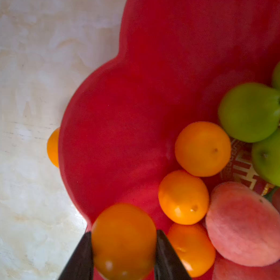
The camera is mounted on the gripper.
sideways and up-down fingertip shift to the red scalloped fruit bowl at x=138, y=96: Right: 1.0 centimetres and up: 6.0 centimetres
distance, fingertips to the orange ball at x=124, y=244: 1.7 centimetres
